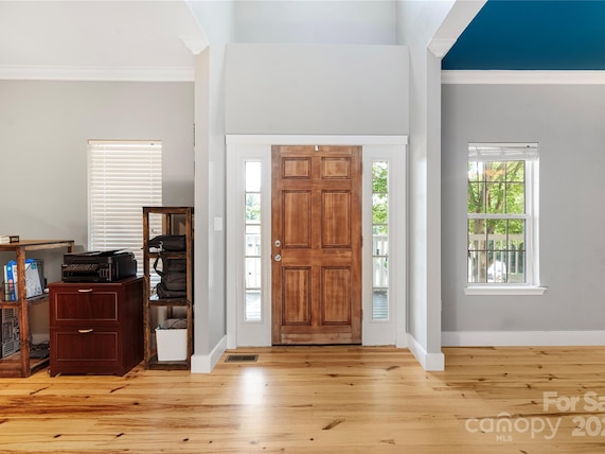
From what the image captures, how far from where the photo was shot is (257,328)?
13.7 ft

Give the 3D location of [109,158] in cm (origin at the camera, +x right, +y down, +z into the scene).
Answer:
(-200, -71, 426)

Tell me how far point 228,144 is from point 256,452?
9.29 feet

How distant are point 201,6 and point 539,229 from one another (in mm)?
3838

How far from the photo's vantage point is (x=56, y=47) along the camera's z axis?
3.76 meters

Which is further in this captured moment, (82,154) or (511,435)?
(82,154)

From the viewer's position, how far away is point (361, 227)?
4176mm

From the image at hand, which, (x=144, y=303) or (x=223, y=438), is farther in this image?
(x=144, y=303)

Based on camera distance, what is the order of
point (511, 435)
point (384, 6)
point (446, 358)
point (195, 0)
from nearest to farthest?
point (511, 435) → point (195, 0) → point (446, 358) → point (384, 6)

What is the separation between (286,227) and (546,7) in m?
2.87

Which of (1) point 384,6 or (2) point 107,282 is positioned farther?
(1) point 384,6

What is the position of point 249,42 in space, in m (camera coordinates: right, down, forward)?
(-0.59, -2.04, 4.51)

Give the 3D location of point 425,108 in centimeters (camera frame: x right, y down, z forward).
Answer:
(109, -104, 354)

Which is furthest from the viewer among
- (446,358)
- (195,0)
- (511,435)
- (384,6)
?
(384,6)

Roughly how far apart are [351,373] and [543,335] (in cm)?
220

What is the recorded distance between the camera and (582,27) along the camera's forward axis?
3.27 metres

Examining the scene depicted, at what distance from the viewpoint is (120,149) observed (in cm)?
426

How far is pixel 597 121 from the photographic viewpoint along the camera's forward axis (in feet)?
13.6

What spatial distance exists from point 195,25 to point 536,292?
160 inches

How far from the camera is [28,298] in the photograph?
11.8 feet

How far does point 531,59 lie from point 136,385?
181 inches

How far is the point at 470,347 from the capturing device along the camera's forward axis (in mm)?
4106

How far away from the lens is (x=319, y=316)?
4176 mm
